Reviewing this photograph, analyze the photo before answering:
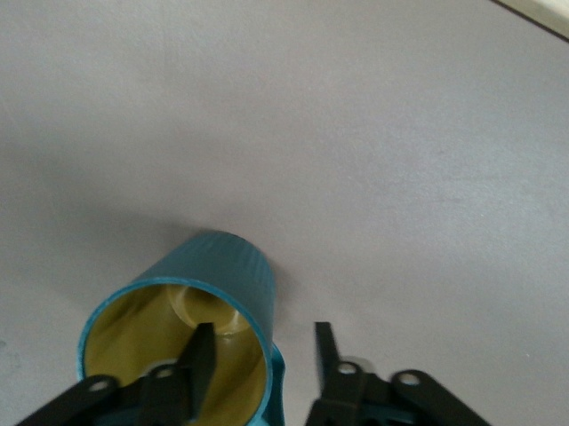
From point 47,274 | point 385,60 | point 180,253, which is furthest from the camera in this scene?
point 47,274

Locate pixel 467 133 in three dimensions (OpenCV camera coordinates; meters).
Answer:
(0.116, -0.052, 0.220)

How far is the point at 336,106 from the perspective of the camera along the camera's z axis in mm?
213

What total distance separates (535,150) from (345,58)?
137 millimetres

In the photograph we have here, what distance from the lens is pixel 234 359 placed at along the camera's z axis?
0.209 meters

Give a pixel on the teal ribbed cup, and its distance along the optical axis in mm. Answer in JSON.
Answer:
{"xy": [213, 276], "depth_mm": 160}

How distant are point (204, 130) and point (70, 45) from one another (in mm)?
95

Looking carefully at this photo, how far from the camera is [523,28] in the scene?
207mm

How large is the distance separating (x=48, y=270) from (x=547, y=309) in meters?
0.344

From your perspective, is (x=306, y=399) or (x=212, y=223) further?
(x=306, y=399)

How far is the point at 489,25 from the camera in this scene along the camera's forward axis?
0.209 meters

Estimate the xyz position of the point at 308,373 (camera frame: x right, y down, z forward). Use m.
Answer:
(0.016, 0.115, 0.247)

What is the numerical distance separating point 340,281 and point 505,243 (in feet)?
0.372

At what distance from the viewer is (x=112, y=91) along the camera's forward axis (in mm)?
212

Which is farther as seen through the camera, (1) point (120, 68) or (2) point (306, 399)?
(2) point (306, 399)

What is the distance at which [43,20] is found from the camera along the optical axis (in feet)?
0.675

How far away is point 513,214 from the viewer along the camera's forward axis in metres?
0.227

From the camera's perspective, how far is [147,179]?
0.221 metres
